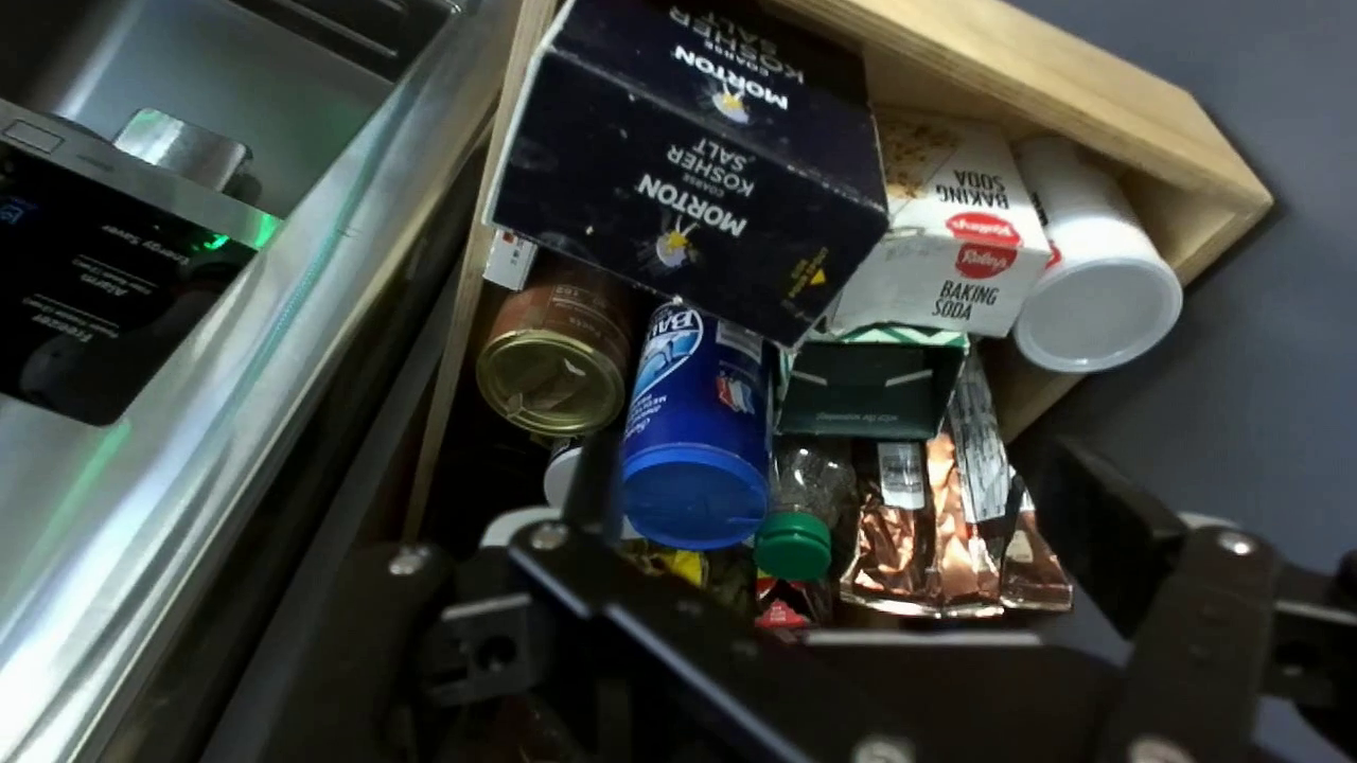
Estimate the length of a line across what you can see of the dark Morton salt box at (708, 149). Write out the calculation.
Real size ≈ 13.0 cm
Endpoints: (529, 75), (889, 225)
Size in pixels = sqrt((889 - 529)^2 + (225 - 75)^2) = 390 px
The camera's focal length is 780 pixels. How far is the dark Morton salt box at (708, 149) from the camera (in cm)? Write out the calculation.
Distance from the camera = focal length * real size / size in pixels = 780 * 13.0 / 390 = 26.0 cm
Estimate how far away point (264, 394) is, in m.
0.33
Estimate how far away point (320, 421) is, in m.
0.39
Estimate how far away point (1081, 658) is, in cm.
9.6
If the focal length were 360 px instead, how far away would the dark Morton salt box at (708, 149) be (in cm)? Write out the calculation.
Distance from the camera = focal length * real size / size in pixels = 360 * 13.0 / 390 = 12.0 cm
